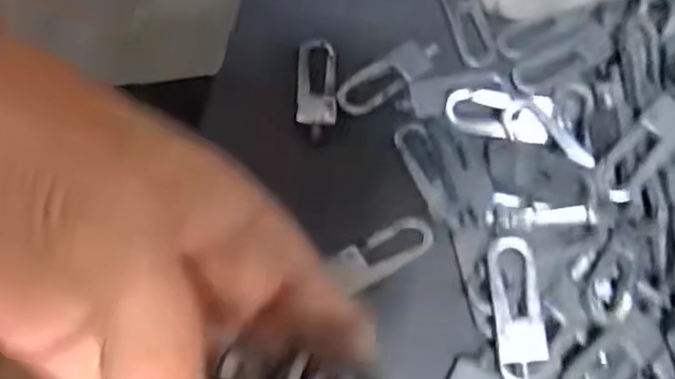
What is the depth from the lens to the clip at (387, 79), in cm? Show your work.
Edge pixels: (338, 106), (438, 49)
True span parallel to the image plane ≈ 4.4 cm
Apparent span = √((438 - 338)² + (106 - 49)²) = 115 px
Focal length ≈ 660 px
Depth = focal length · true span / apparent span = 660 · 4.4 / 115 = 25.3 cm
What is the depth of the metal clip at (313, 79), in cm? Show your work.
Edge pixels: (316, 39), (316, 130)
True span parallel to the image plane ≈ 3.5 cm
Apparent span = 130 - 39 = 91 px
Depth = focal length · true span / apparent span = 660 · 3.5 / 91 = 25.4 cm
